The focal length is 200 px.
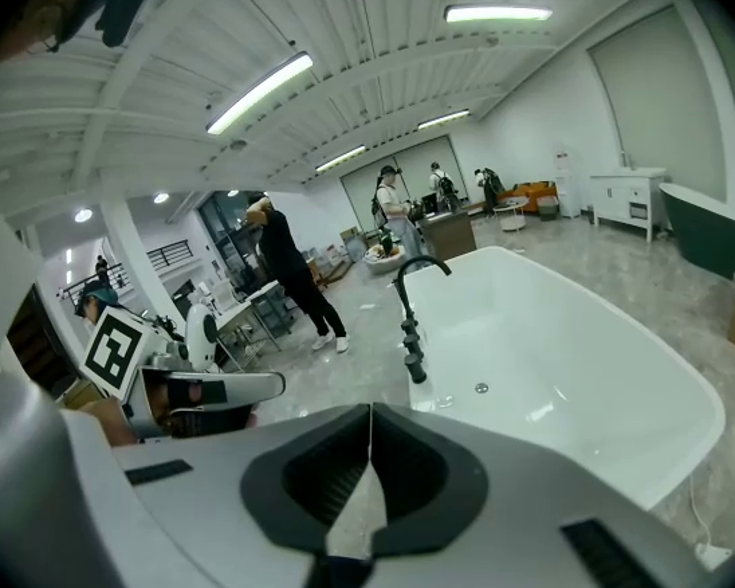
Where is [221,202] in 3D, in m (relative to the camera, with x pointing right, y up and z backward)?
(-5.289, 3.423, -6.215)

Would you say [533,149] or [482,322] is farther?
[533,149]

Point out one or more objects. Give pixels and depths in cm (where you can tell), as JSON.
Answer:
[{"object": "tub", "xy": [568, 364]}, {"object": "tall black faucet", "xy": [411, 325], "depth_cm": 72.2}]

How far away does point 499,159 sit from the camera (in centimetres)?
439.3

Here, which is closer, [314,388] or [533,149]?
[314,388]

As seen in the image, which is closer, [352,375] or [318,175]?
[352,375]

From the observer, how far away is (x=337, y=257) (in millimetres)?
6487

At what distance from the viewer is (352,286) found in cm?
402.2

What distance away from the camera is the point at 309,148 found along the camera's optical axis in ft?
12.276

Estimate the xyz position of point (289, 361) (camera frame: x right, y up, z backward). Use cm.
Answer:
(-94.4, -80.5, -226.5)

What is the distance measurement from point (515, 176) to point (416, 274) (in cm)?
518.0

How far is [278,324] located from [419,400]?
2.962 meters

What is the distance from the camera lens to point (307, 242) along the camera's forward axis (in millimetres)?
6387

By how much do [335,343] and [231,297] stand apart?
6.506 ft

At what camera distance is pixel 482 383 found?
2.999ft

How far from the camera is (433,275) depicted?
138.2cm

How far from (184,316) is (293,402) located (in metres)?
1.857

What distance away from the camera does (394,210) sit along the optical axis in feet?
8.422
